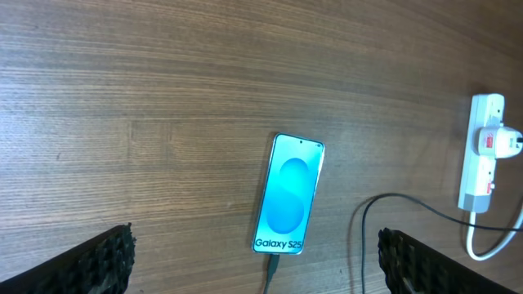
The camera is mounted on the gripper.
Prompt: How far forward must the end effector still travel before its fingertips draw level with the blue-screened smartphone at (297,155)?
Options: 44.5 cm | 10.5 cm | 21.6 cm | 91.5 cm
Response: 21.6 cm

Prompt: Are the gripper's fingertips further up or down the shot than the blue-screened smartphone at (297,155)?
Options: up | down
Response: down

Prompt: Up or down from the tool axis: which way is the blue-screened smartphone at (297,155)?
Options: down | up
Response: down

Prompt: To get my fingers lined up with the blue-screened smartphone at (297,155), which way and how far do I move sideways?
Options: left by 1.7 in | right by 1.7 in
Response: right by 1.7 in

